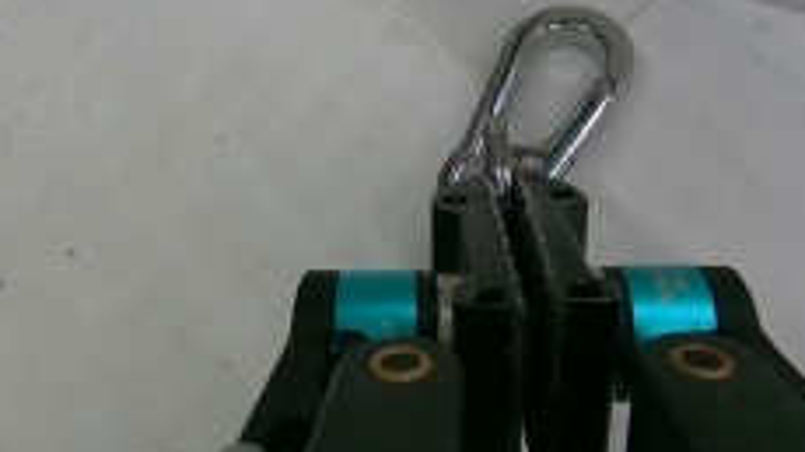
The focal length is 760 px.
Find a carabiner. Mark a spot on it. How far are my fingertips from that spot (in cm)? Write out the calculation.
Where the fingertips would meet: pixel (482, 257), depth ≈ 11.2 cm
Carabiner: pixel (565, 26), depth ≈ 14.3 cm
Forward = object depth − fingertip depth = 14.3 − 11.2 = 3.1 cm
Right of the fingertips ≈ 1.8 cm
Down from the fingertips ≈ -4.2 cm
Straight-line distance = √(forward² + right² + down²) = √(3.1² + 1.8² + (-4.2)²) = 5.5 cm
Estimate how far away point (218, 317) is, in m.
0.144
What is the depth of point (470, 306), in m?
0.073
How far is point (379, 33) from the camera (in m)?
0.152
